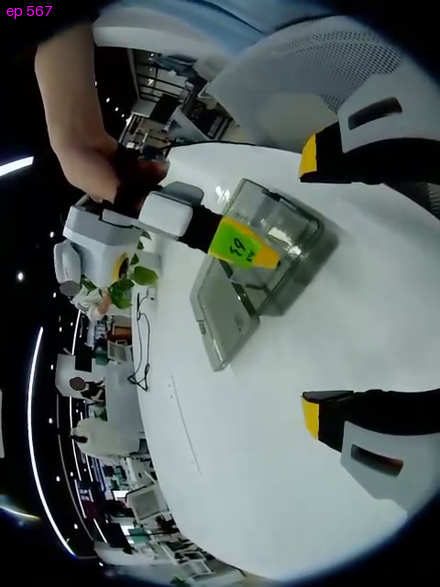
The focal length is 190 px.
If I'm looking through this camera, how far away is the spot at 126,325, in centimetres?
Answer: 405.6
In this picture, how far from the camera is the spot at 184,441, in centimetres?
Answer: 37.0
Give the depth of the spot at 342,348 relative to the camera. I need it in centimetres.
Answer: 14.5
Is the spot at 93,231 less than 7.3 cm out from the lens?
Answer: no
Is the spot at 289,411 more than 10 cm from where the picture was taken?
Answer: yes
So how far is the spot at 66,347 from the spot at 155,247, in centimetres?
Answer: 537.1
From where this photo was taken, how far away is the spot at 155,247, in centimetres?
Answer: 88.8
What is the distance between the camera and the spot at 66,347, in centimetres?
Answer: 400.1
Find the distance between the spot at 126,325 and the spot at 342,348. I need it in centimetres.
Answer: 456.9
